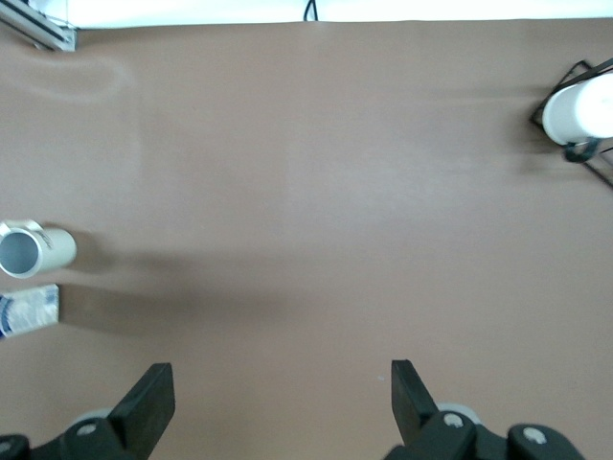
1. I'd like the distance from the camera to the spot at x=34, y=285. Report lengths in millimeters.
737
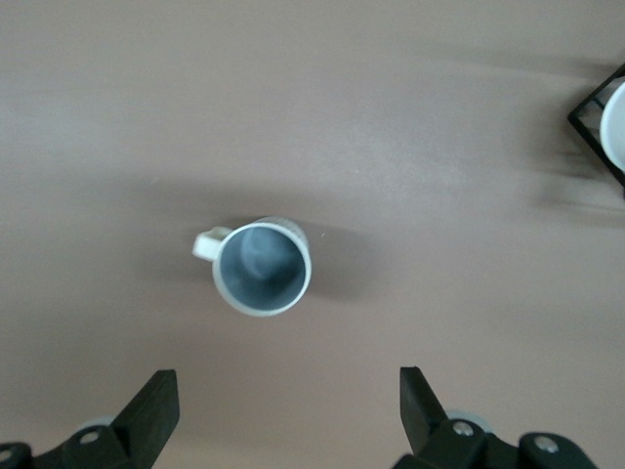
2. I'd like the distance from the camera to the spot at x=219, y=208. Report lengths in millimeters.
413
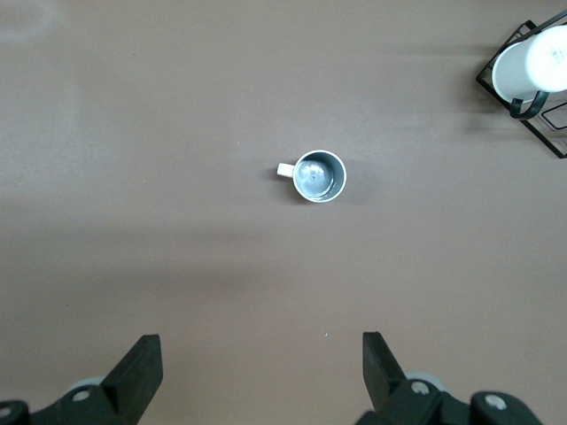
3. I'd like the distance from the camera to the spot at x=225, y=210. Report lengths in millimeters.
630
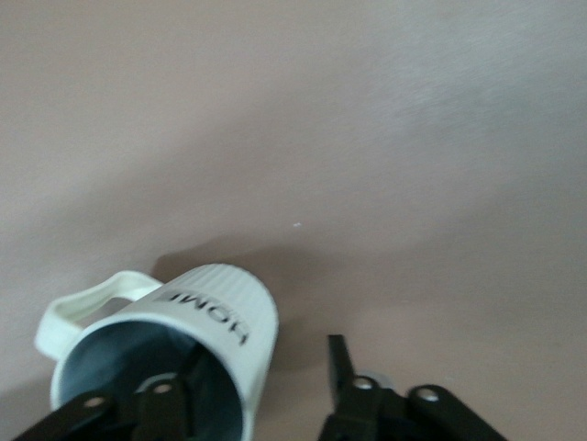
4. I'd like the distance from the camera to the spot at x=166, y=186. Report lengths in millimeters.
222
